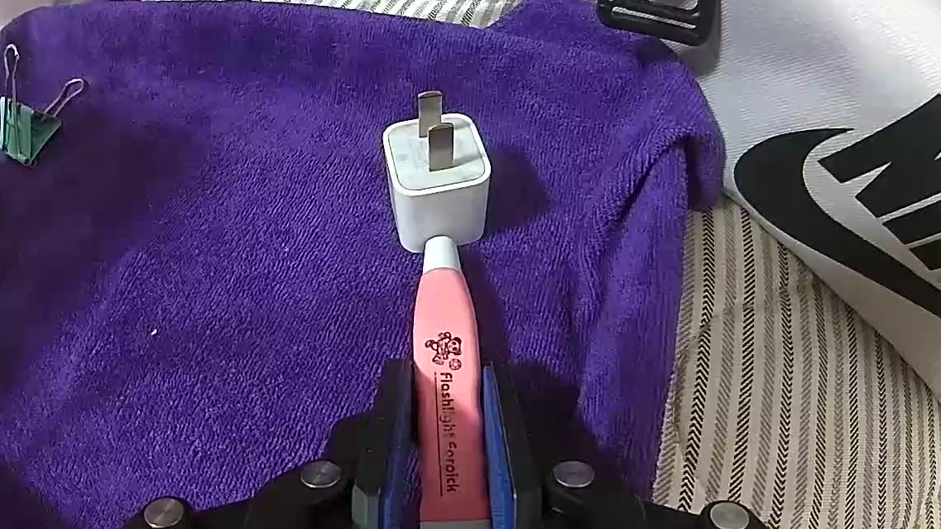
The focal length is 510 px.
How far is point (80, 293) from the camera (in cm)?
13.9
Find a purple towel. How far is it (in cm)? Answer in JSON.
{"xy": [167, 305], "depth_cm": 13.8}
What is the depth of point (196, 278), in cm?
14.4
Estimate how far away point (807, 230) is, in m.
0.129
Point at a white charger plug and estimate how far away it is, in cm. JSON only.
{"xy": [438, 167], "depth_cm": 12.9}
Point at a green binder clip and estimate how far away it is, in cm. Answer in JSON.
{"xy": [24, 130], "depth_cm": 16.6}
